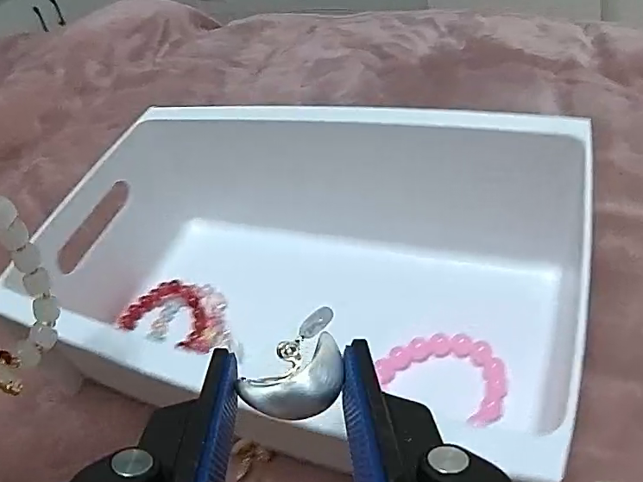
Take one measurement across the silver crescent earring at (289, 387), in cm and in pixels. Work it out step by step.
Physical size ~ 2.3 cm
Opposite edges: (262, 412), (337, 346)
Size in the image = sqrt((337 - 262)**2 + (412 - 346)**2) = 100 px
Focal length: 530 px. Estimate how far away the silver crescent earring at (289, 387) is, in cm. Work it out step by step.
Depth = focal length * physical size / size in the image = 530 * 2.3 / 100 = 12.2 cm
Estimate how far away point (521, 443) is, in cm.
13.9
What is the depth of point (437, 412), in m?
0.250
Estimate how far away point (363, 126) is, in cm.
28.3
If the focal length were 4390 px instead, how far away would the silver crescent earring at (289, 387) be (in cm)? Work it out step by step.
Depth = focal length * physical size / size in the image = 4390 * 2.3 / 100 = 101.0 cm
